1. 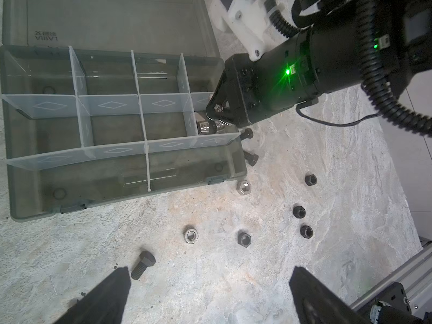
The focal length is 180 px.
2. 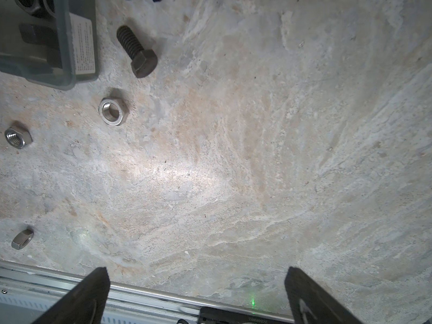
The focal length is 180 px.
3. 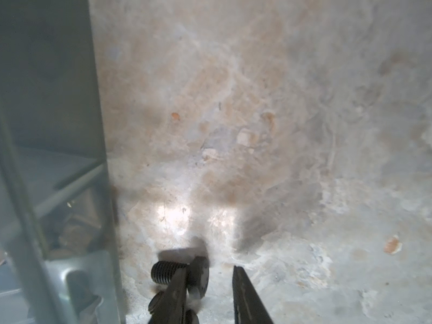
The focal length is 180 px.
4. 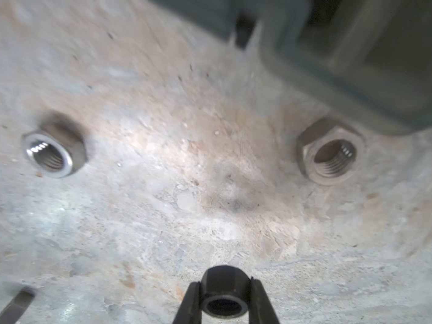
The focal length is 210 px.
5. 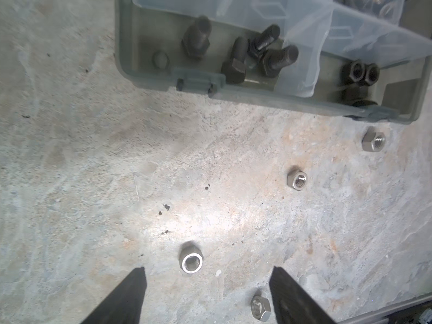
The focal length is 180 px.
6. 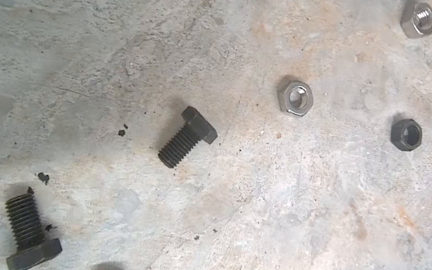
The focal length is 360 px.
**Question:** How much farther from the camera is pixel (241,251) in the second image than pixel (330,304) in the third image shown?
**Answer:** 143 mm

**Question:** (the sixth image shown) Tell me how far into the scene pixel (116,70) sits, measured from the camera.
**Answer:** about 225 mm

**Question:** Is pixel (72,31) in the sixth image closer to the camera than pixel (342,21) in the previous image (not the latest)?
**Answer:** no

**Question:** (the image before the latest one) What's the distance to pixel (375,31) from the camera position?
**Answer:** about 176 mm

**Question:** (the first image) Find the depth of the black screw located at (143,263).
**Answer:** about 247 mm

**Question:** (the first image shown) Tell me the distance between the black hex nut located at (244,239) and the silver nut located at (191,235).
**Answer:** about 95 mm

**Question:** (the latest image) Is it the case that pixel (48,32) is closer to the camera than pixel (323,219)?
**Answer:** yes

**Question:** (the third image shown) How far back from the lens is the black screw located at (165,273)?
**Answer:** about 100 mm

